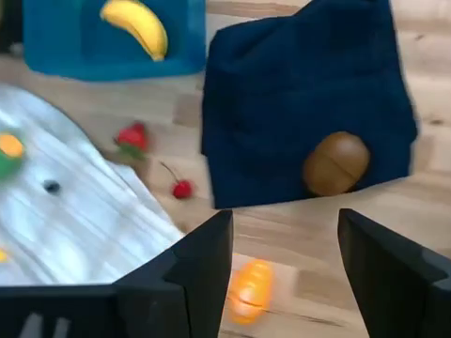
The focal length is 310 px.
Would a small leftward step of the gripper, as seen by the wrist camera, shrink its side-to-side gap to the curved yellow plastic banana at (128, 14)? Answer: yes
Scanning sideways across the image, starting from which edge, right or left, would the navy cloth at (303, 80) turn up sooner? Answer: right
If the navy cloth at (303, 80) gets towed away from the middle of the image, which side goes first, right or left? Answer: right
